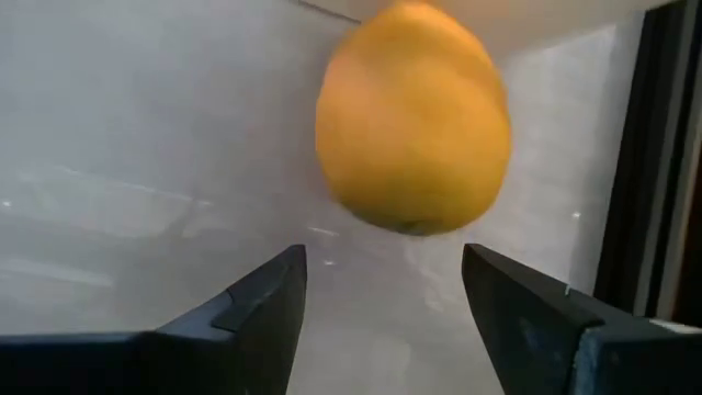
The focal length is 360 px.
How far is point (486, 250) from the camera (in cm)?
10.0
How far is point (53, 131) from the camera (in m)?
0.113
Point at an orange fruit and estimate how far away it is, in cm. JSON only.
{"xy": [414, 115], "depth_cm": 9.3}
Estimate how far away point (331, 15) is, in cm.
13.5
